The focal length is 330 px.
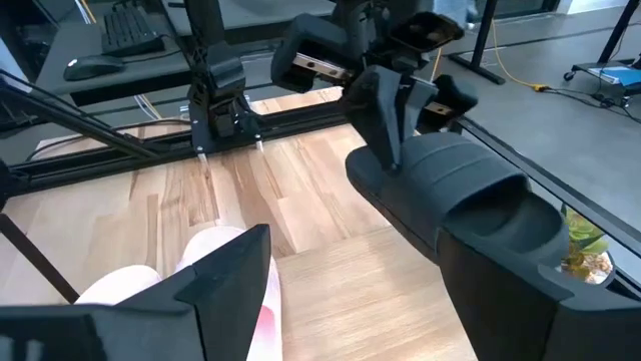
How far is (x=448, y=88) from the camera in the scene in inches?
12.00

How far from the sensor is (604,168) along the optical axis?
2.014m

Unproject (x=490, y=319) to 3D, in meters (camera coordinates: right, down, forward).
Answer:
(0.039, 0.033, 0.078)

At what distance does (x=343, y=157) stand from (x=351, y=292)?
30.7cm

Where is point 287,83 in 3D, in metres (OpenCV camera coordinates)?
(-0.034, -0.084, 0.280)

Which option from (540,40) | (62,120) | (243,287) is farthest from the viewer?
(540,40)

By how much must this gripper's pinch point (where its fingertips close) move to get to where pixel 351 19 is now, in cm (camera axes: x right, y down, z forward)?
(0.9, -15.0, 15.3)

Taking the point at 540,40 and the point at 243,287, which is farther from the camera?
the point at 540,40

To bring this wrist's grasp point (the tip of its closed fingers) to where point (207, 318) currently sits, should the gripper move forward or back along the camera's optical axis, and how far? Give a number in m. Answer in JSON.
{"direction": "back", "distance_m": 0.047}

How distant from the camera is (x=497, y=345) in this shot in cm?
7.5

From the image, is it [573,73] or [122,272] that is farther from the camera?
[573,73]

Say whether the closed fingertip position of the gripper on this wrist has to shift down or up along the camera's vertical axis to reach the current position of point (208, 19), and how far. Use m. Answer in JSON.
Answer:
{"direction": "up", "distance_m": 0.262}

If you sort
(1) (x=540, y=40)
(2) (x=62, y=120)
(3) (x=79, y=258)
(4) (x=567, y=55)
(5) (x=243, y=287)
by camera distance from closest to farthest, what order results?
(5) (x=243, y=287) → (3) (x=79, y=258) → (2) (x=62, y=120) → (4) (x=567, y=55) → (1) (x=540, y=40)

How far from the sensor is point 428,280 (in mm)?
348

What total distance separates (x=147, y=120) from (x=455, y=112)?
0.671 metres

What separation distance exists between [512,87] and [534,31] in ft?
6.169

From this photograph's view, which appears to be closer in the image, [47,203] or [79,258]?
[79,258]

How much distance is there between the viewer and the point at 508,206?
0.192 meters

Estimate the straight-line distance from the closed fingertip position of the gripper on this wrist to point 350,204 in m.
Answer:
0.397

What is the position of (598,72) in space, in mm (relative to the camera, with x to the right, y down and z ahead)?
(2354, -942, 2791)

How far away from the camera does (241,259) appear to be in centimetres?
7.9

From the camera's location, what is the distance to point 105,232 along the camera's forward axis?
46.8cm

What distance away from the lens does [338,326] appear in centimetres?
31.0

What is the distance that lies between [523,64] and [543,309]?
401.5cm

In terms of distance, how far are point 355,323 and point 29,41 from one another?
161.99 inches

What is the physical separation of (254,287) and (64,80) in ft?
3.018

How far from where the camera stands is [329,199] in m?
0.514
